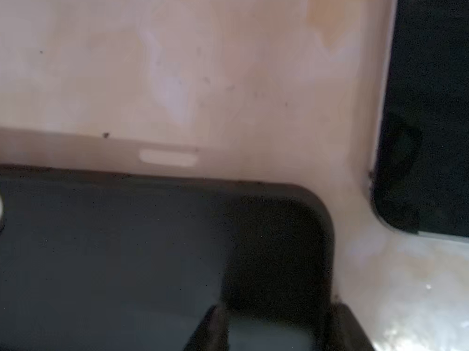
> If the hand keeps moving straight where it points, how far until the fingertips are level with the black soft-edged phone case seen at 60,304?
0.011 meters
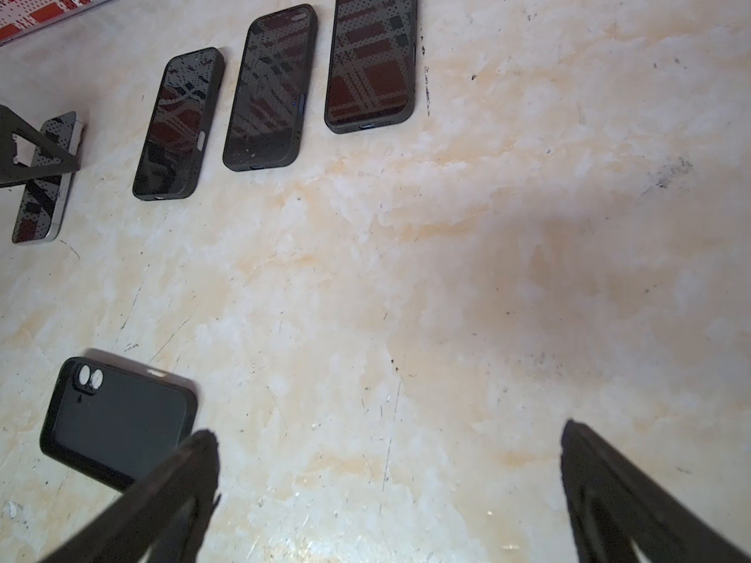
> If the hand keeps moving straight where it points, how far until the fingertips are level with the glossy black phone seen at 374,52?
A) 0.260 meters
B) 0.058 meters
C) 0.027 meters
D) 0.122 meters
A
